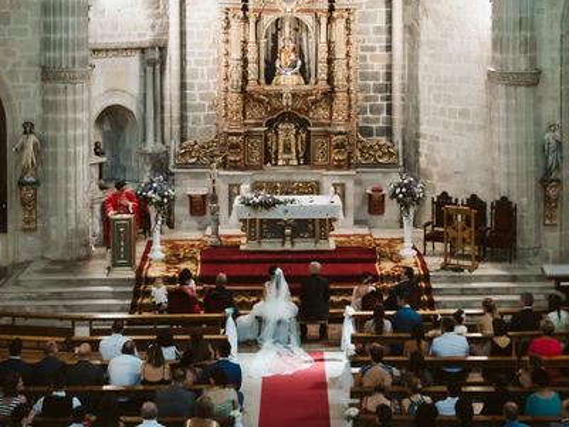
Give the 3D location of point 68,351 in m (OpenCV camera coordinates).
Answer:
(-2.89, 1.84, 18.69)

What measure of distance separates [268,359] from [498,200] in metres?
6.94

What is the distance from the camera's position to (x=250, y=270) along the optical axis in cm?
2493

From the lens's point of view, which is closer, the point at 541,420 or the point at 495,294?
the point at 541,420

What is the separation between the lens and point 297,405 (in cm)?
1884

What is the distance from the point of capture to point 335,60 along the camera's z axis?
29.1 metres

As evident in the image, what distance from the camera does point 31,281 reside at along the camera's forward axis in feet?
80.3

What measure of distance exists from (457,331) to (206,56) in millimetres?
14027

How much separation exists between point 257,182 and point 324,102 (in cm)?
226

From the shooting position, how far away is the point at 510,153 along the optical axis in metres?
25.9

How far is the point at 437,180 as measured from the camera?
2942cm

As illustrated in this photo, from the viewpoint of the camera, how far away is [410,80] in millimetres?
30110

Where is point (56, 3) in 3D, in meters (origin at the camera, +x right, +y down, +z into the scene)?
(-4.26, -3.92, 25.82)

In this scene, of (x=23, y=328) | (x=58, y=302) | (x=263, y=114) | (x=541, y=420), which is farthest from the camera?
(x=263, y=114)

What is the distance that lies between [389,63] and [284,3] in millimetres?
2983

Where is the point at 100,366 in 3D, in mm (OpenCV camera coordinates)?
(-2249, 1868, 16996)

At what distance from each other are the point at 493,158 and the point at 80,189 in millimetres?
7898

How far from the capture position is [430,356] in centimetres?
1750

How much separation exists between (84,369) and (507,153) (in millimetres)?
12138

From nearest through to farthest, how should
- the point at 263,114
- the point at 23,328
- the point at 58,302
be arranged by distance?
1. the point at 23,328
2. the point at 58,302
3. the point at 263,114

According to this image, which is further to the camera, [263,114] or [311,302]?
[263,114]

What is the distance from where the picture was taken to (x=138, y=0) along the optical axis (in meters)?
29.9
